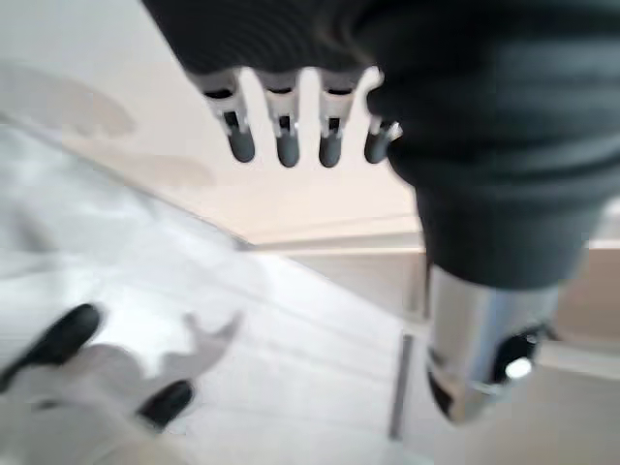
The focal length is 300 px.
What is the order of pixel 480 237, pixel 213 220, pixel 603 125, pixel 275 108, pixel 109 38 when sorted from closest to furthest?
1. pixel 603 125
2. pixel 480 237
3. pixel 275 108
4. pixel 109 38
5. pixel 213 220

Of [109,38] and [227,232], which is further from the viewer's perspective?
[227,232]

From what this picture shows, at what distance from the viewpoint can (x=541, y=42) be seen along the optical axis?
62 mm

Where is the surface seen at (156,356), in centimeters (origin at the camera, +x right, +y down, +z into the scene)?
(-37.8, 24.7, 71.7)

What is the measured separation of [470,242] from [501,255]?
0.01 metres

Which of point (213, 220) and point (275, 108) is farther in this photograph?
point (213, 220)

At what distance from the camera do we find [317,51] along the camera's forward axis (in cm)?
7.5

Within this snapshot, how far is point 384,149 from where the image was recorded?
0.621 ft

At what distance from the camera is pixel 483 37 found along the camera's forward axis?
64 mm

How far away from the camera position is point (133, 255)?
0.69 metres

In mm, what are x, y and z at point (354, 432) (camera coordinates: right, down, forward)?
(147, 720, 1208)

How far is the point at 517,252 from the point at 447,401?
0.464 ft

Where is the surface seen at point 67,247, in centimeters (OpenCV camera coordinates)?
(-50.0, -0.7, 60.9)

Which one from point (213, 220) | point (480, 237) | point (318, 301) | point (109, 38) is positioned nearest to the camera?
point (480, 237)

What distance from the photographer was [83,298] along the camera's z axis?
2.054ft

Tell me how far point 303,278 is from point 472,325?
0.92m

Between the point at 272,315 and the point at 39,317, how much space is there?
0.55m

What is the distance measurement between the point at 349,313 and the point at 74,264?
2.889 ft

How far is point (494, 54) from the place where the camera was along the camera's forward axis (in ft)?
0.21

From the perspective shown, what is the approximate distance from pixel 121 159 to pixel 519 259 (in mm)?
699

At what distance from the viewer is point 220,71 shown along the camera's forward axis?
8.7 cm

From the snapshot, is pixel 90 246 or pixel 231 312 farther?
pixel 231 312

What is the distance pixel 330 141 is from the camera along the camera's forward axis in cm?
19.8
